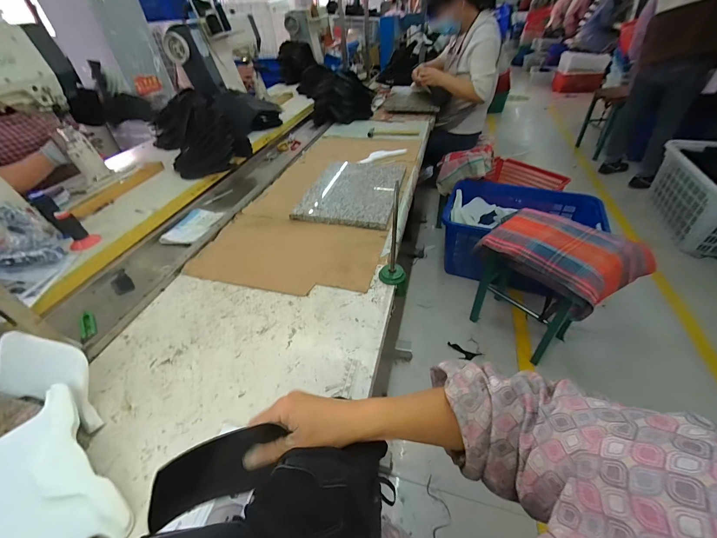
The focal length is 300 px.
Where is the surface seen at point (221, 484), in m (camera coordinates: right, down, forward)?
(-0.126, 0.199, 0.280)

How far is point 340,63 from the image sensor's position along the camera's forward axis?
218.7cm

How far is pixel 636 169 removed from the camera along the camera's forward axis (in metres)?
2.036

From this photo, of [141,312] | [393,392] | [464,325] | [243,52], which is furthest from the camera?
[243,52]

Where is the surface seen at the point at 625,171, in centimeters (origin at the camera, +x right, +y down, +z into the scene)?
(185.6, -67.5, 211.3)

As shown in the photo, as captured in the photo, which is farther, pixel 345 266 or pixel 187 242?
pixel 187 242

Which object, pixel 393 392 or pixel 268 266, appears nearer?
pixel 268 266

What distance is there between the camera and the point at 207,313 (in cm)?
65.4

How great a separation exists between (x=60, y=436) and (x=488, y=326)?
1.460m

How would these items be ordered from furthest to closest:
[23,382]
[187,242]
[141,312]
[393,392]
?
[393,392] > [187,242] > [141,312] > [23,382]

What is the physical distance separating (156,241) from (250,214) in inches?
10.44

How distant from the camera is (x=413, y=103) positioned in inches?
62.46

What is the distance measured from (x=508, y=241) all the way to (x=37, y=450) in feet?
3.985

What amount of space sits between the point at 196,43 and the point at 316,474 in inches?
67.01

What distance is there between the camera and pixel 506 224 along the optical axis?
118.4 centimetres

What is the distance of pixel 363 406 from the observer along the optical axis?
0.996 ft

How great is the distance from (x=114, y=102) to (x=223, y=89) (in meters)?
0.506

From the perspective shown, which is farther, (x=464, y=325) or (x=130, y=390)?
(x=464, y=325)

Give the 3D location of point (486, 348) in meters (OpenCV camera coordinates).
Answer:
(0.571, 0.355, 1.362)

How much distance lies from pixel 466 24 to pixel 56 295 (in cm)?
182.9

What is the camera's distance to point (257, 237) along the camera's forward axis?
0.832 meters

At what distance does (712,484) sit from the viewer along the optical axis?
6.34 inches

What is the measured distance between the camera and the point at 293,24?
6.793 feet
